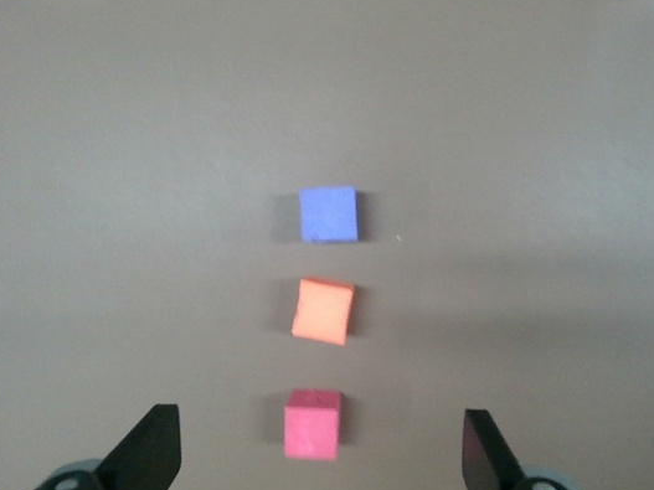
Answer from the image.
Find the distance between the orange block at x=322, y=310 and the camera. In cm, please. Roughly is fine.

56

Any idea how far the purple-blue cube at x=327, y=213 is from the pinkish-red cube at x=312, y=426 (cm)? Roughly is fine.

24

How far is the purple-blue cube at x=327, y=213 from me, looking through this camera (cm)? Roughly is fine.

53

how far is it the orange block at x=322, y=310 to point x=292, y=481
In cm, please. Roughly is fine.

23

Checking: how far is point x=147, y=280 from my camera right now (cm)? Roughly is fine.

61

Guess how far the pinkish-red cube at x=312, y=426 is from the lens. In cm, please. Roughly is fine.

55

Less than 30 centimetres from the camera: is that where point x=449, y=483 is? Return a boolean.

false

